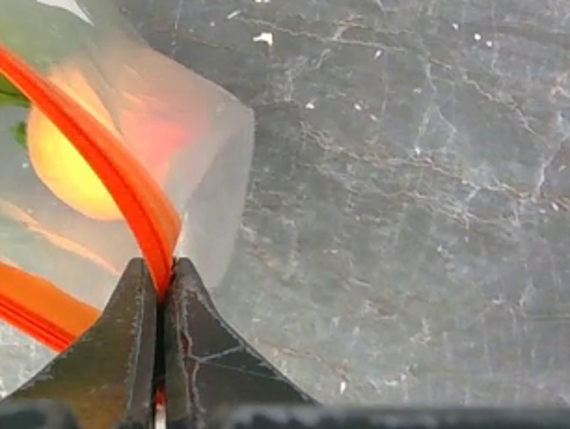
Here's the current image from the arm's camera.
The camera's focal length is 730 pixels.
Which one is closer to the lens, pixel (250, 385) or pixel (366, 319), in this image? pixel (250, 385)
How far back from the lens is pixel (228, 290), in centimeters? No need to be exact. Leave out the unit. 41
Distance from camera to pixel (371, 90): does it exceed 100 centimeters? no
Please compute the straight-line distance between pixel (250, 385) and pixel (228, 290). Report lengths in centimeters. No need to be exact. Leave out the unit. 32
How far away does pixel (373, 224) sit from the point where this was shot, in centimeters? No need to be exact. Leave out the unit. 42
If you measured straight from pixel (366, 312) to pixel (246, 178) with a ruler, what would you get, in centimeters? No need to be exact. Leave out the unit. 10
